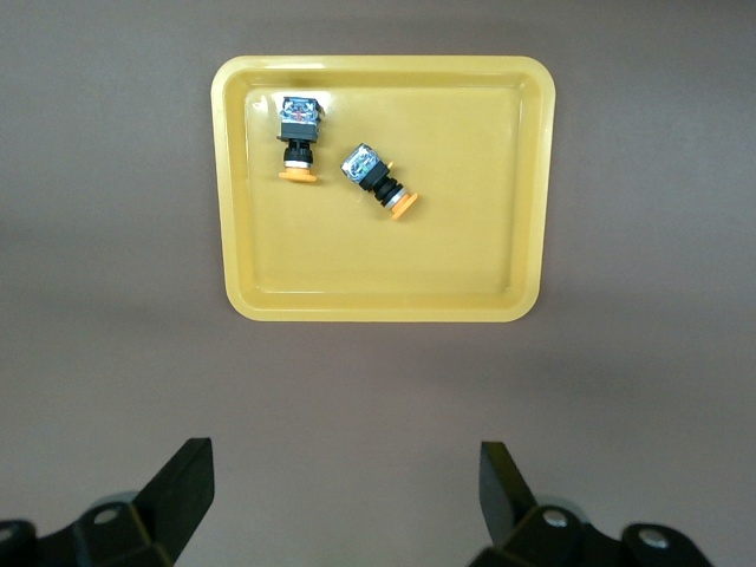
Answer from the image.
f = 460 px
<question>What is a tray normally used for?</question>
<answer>A tray is normally used for holding or carrying things.</answer>
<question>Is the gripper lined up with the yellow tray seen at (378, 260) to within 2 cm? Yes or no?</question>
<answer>No</answer>
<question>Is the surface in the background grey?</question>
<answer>Yes, the background surface is a plain grey.</answer>
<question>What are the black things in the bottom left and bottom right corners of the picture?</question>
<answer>They are the two fingers of the gripper.</answer>
